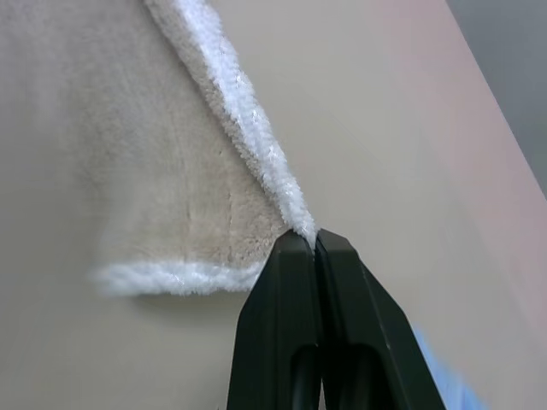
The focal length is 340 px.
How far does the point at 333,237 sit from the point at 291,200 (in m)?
0.01

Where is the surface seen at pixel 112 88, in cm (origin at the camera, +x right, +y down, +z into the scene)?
(-5.7, -4.2, 12.1)

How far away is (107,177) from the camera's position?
0.391ft

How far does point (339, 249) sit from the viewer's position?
77 mm

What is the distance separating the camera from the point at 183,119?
0.12m

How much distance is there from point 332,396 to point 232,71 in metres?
0.09

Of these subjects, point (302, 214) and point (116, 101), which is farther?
point (116, 101)

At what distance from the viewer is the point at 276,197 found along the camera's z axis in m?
0.09

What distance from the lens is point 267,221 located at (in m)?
0.10

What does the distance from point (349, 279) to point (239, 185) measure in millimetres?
48

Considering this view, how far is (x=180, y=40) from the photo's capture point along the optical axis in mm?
108

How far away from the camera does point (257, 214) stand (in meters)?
0.10

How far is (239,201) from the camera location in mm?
103

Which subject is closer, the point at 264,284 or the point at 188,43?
the point at 264,284

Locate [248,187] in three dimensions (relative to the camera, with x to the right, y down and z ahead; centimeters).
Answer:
(-0.6, -0.5, 10.2)

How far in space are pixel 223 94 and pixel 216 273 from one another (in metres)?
0.06

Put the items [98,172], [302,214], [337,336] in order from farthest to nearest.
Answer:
[98,172] → [302,214] → [337,336]

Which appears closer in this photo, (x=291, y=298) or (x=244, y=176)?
(x=291, y=298)

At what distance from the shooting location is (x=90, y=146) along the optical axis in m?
0.12

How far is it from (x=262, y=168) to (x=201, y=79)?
36 mm

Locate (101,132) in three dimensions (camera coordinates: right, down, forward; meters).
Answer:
(-0.061, -0.026, 0.121)

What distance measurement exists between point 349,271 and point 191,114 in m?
0.08

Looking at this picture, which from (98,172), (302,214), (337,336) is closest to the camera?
(337,336)
